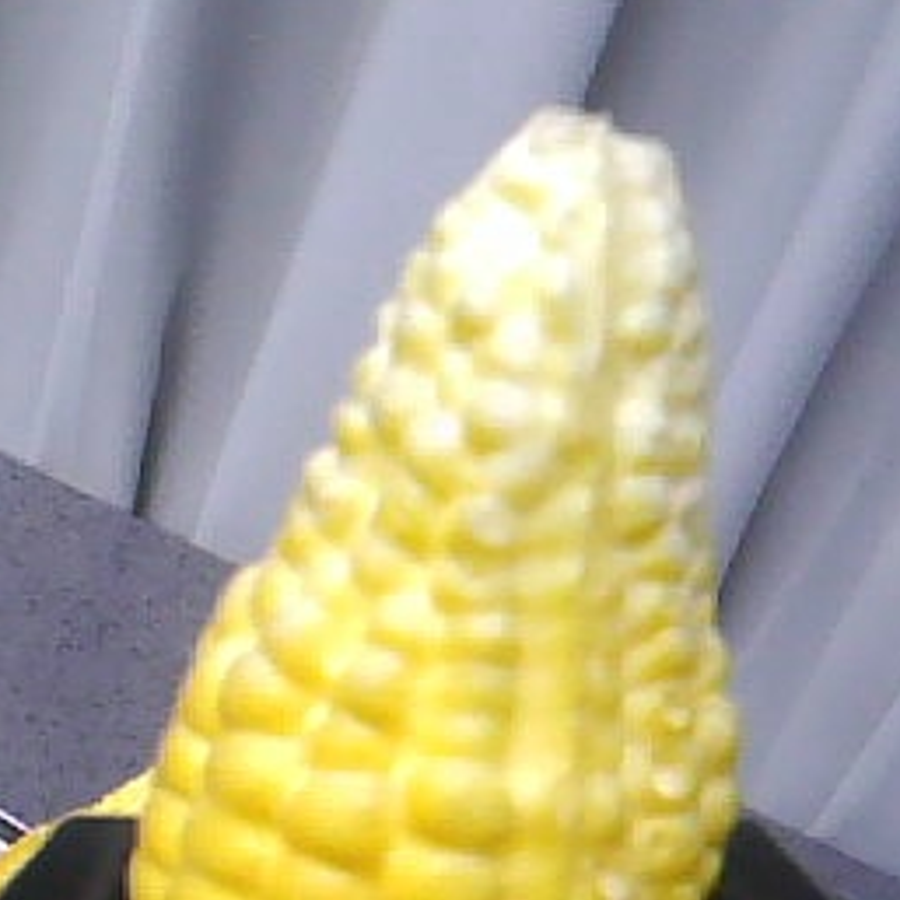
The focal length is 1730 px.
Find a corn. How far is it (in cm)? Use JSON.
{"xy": [442, 796], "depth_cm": 9.3}
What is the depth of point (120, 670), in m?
0.72
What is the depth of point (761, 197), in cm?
63.6
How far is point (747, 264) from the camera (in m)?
0.65
